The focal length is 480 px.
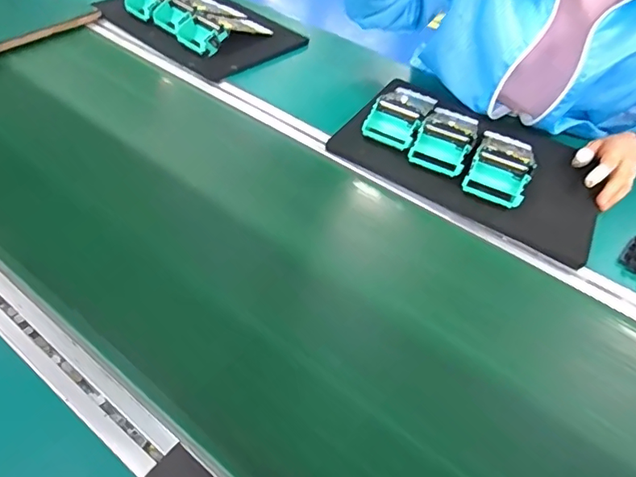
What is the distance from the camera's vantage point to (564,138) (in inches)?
30.67

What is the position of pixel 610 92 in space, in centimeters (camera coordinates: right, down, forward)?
(41.3, -21.0, 74.0)

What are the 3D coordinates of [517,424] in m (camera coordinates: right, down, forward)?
(0.251, 0.238, 0.648)

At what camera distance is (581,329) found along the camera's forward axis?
65.4 cm

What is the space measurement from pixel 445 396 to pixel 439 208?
0.27 m

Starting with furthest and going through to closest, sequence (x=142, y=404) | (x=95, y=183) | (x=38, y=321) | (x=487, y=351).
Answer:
(x=487, y=351) → (x=95, y=183) → (x=38, y=321) → (x=142, y=404)

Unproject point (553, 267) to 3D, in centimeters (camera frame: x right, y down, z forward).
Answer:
(28.0, 3.5, 61.7)

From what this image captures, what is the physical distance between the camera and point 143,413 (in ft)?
1.28

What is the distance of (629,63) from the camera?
0.70 metres

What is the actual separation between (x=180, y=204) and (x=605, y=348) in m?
0.58

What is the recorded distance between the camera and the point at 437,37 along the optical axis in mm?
781

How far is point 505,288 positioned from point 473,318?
0.204 ft

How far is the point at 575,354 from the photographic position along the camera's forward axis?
0.65 metres

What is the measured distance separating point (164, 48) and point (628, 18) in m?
0.68

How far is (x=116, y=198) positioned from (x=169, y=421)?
34.8cm

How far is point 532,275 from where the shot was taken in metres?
0.70

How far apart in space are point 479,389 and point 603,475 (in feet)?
0.54

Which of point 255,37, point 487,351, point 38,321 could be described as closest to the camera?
point 38,321

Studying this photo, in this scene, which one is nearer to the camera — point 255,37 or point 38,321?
point 38,321

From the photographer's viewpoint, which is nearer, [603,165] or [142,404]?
[142,404]

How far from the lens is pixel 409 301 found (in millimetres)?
766

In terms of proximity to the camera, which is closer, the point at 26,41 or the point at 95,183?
the point at 95,183

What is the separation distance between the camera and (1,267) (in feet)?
1.56
